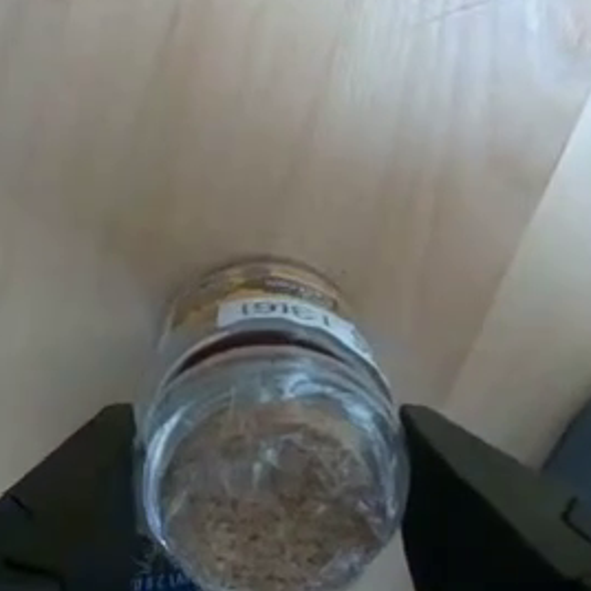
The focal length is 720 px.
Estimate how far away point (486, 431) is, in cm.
14.9
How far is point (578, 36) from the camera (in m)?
0.124
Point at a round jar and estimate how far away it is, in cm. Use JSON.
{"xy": [272, 488], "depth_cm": 9.2}
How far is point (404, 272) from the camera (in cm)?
13.9
